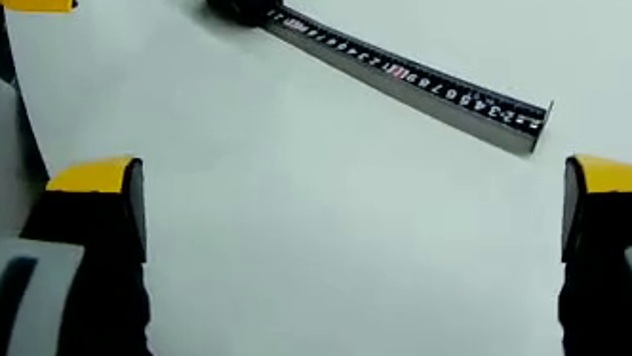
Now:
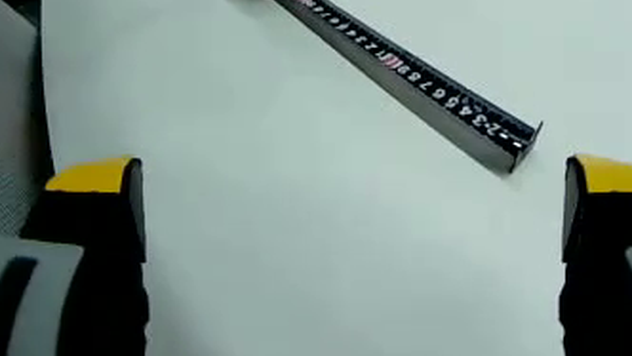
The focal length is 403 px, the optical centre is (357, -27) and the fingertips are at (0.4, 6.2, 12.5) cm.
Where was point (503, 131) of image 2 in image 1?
[518, 117]
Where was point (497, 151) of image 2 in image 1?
[516, 135]
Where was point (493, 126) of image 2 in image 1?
[508, 114]
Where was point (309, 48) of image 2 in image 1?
[307, 71]
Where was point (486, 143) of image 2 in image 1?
[504, 130]
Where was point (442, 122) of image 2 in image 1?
[458, 119]
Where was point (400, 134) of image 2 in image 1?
[410, 137]
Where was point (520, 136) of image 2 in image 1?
[534, 117]
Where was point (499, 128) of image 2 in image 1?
[514, 115]
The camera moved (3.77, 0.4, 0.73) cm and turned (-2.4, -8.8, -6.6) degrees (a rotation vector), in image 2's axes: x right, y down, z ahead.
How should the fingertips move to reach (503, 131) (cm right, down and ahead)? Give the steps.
Same point in image 1: (518, 117)
Lens distortion: significant, but it mostly cancels in the depth
Without the rotation = (518, 117) rotated by (2.4, 8.8, 6.6) degrees = (573, 130)
Parallax in x = 573 - 503 = 70 px
Pixels from centre = 573 - 357 = 216 px
Depth = (focal length * move right - pixels from centre * move ahead) / parallax = (403 * 3.77 - 216 * 0.73) / 70 = (1519.31 - 157.68) / 70 = 1361.63 / 70 = 19.5 cm
Right of the camera ~ 7.9 cm
Down from the camera ~ 8.5 cm
From the fingertips = (right, down, depth) - fingertips = (7.9, 8.5, 19.5) - (0.4, 6.2, 12.5) = (7.5, 2.3, 7.0) cm
Between the fingers? no
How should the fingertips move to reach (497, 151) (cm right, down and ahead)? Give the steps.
Same point in image 1: (516, 135)
Lens distortion: significant, but it mostly cancels in the depth
Without the rotation = (516, 135) rotated by (2.4, 8.8, 6.6) degrees = (568, 148)
Parallax in x = 568 - 497 = 71 px
Pixels from centre = 568 - 357 = 211 px
Depth = (focal length * move right - pixels from centre * move ahead) / parallax = (403 * 3.77 - 211 * 0.73) / 71 = (1519.31 - 154.03) / 71 = 1365.28 / 71 = 19.2 cm
Right of the camera ~ 7.6 cm
Down from the camera ~ 9.6 cm
From the fingertips = (right, down, depth) - fingertips = (7.6, 9.6, 19.2) - (0.4, 6.2, 12.5) = (7.2, 3.4, 6.7) cm
Between the fingers? no
